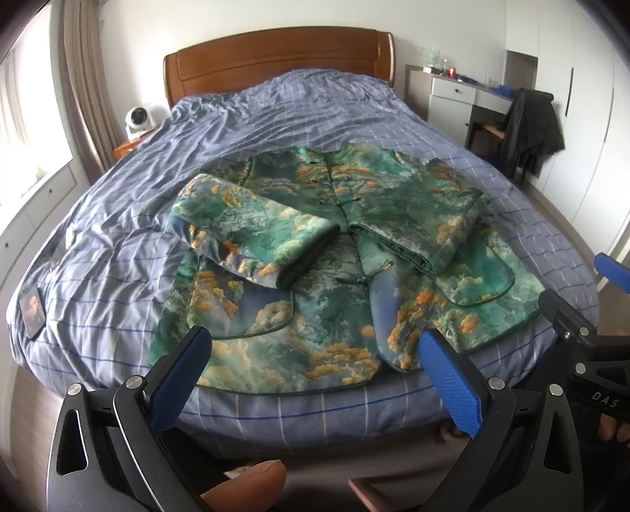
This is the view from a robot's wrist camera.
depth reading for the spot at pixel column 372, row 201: 43.2 centimetres
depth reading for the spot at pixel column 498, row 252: 32.8 centimetres
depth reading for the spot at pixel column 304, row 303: 28.8 centimetres
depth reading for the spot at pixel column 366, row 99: 125.7 centimetres
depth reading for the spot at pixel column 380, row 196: 44.4 centimetres
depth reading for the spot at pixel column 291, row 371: 23.7 centimetres
